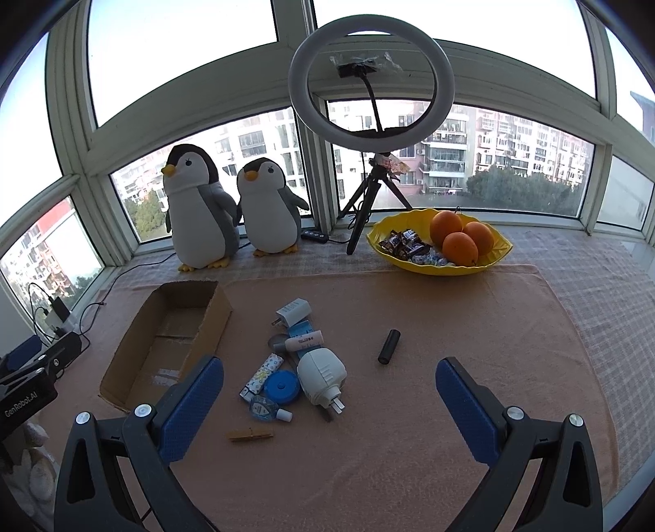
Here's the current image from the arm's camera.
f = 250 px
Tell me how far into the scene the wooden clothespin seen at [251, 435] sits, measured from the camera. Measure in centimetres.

25.9 centimetres.

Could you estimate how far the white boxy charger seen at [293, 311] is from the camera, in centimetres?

38.5 centimetres.

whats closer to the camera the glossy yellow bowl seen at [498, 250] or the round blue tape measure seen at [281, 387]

The round blue tape measure.

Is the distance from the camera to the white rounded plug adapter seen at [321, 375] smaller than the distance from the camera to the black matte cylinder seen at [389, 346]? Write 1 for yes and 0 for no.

1

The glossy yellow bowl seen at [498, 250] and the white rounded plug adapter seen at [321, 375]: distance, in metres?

0.426 metres.

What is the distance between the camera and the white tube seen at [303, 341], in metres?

0.348 metres.

